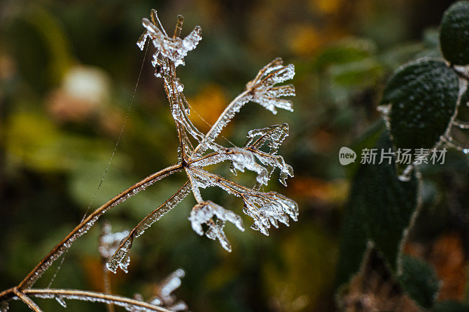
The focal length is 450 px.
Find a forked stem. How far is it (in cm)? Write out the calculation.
Pixel: (89, 223)
Edges: (0, 297), (179, 164)
Size in pixels = √((179 - 0)² + (297 - 164)²) = 223 px
True size ≈ 5.7 cm
Distance from the camera = focal length × true size / size in pixels = 450 × 5.7 / 223 = 11.5 cm
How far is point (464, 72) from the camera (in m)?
0.15
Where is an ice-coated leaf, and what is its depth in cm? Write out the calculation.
Pixel: (377, 215)
Edges: (346, 281), (386, 134)
Size in pixels = √((386 - 346)² + (281 - 134)²) = 152 px
True size ≈ 5.7 cm
Distance from the camera = focal length × true size / size in pixels = 450 × 5.7 / 152 = 16.9 cm
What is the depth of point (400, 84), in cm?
14.9
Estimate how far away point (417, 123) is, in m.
0.14
